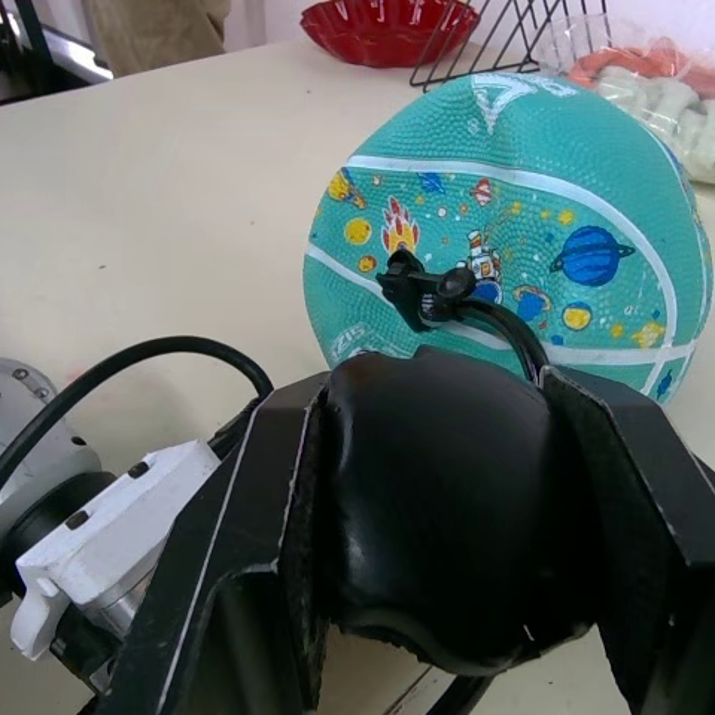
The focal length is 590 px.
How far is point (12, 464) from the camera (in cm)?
18.0
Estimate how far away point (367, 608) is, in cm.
6.5
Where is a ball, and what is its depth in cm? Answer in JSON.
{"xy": [511, 178], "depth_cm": 21.6}
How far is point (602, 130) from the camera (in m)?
0.22
